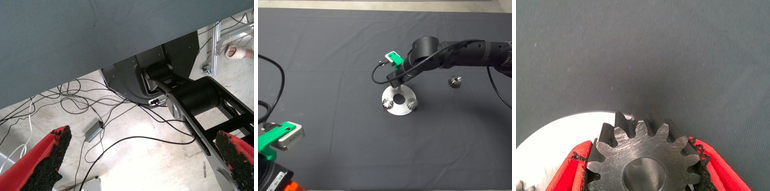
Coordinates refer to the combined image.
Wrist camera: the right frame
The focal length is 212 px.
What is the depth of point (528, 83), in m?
0.128
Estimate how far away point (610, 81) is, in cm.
13.0
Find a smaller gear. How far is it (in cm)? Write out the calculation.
Position in the image: (608, 165)
Endpoints: (588, 159), (690, 185)
Apparent span = √((690 − 588)² + (185 − 159)²) = 105 px
True span ≈ 3.9 cm
Depth = focal length × true span / apparent span = 212 × 3.9 / 105 = 7.9 cm
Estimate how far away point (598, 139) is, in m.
0.077
